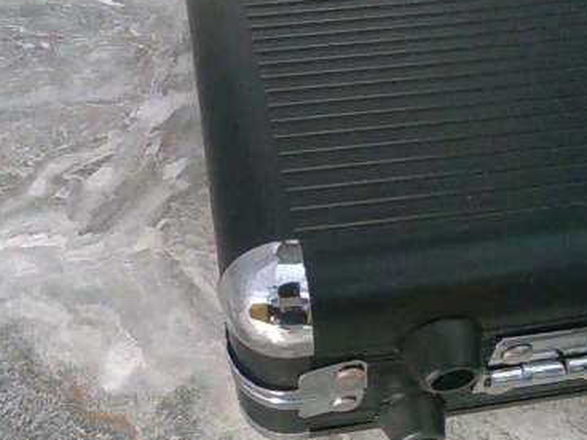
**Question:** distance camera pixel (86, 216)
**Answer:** 202 millimetres.

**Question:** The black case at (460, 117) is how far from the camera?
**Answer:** 133 millimetres.

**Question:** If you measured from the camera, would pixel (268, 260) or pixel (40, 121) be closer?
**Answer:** Pixel (268, 260).

